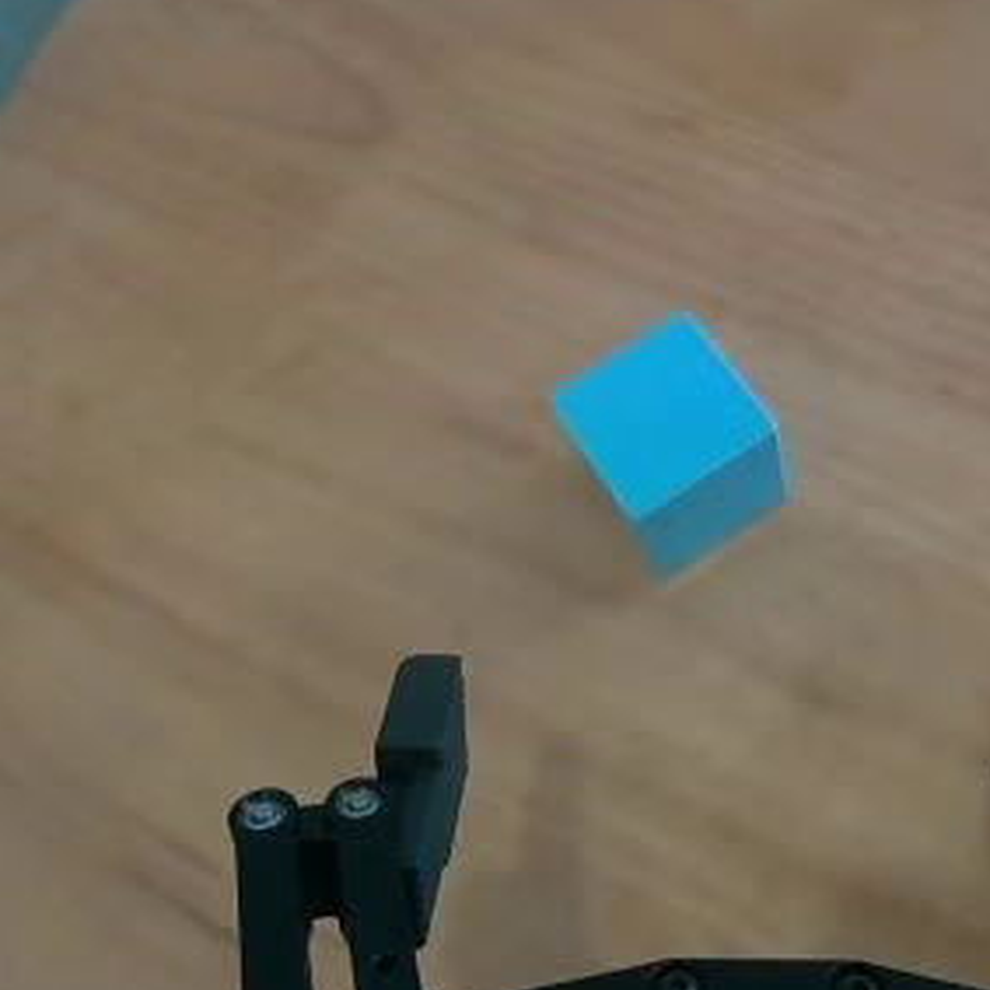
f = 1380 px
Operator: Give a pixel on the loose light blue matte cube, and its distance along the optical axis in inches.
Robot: <669, 439>, 9.5 inches
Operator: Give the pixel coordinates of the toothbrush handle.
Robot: No toothbrush handle in view
